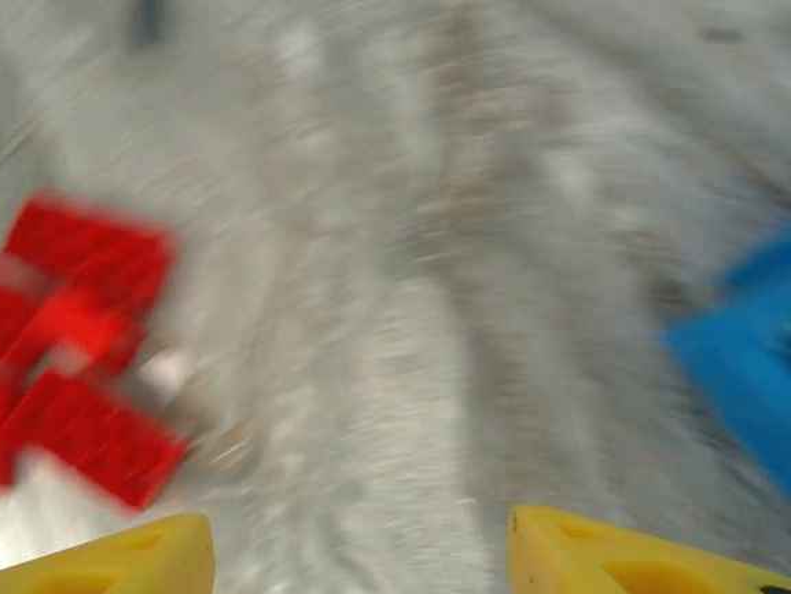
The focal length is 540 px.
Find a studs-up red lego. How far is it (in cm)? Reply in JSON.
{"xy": [118, 447], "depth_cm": 21.3}
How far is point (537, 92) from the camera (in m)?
0.281
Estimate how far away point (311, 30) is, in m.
0.281
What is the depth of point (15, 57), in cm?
26.8
